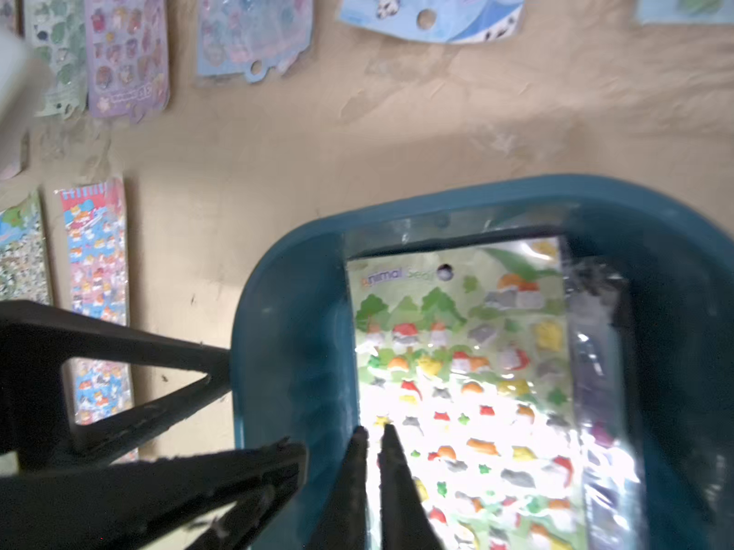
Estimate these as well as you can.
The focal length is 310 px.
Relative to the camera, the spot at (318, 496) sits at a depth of 73 millimeters.
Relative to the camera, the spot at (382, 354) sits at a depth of 162 millimeters.
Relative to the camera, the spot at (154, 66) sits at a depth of 247 millimeters.
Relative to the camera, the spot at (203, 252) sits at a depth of 230 millimeters.
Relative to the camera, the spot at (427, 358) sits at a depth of 153 millimeters.
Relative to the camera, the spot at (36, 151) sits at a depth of 319 millimeters.
